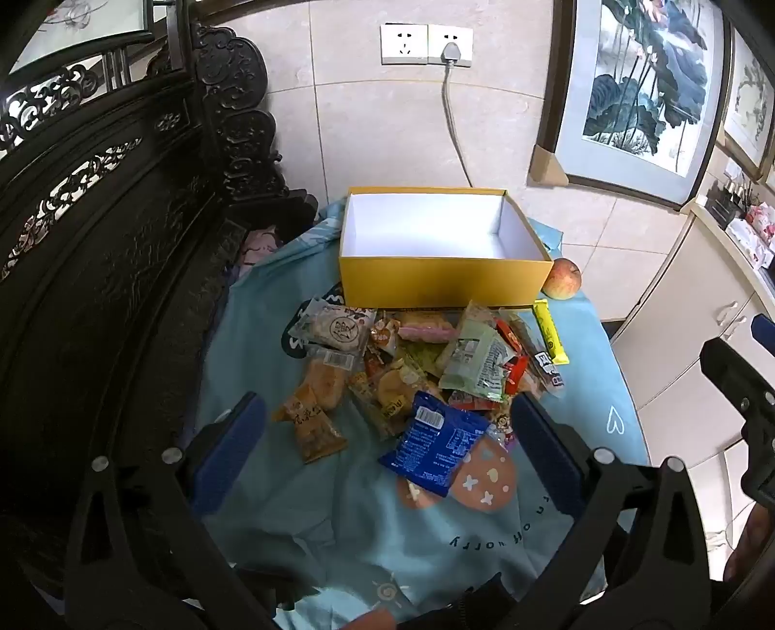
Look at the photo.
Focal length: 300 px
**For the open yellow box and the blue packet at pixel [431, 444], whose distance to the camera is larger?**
The open yellow box

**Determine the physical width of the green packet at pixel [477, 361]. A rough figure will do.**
3 inches

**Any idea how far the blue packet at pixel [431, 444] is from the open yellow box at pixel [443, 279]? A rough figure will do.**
9 inches

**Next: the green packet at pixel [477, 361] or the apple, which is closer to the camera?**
The green packet

